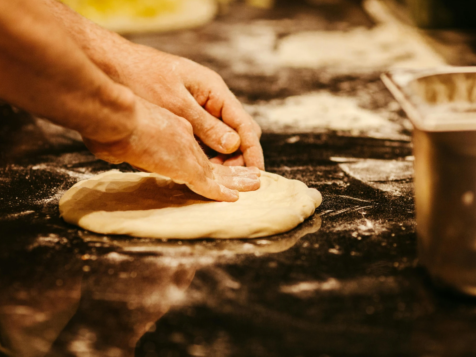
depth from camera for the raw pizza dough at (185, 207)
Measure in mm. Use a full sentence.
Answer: The distance from the camera to the raw pizza dough at (185, 207) is 807 mm.
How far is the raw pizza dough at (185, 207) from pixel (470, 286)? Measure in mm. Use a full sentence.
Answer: From the raw pizza dough at (185, 207) to pixel (470, 286) it is 270 mm.
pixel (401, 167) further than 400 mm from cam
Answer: Yes.
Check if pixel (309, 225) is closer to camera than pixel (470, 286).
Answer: No.
